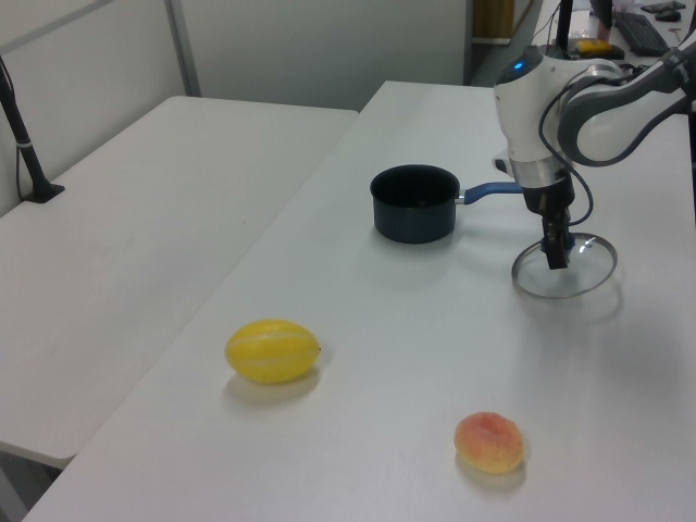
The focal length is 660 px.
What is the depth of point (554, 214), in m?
1.02
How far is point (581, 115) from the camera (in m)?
0.84
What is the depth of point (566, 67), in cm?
90.7
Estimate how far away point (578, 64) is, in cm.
91.3
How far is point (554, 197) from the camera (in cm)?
100.3
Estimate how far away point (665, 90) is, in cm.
80.1
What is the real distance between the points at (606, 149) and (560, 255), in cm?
24.9
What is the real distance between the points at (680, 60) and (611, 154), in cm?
13.2
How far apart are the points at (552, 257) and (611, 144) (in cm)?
26.2
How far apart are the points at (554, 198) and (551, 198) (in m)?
0.003
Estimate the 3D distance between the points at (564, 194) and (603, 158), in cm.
15.9
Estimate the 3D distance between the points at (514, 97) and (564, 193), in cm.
18.2
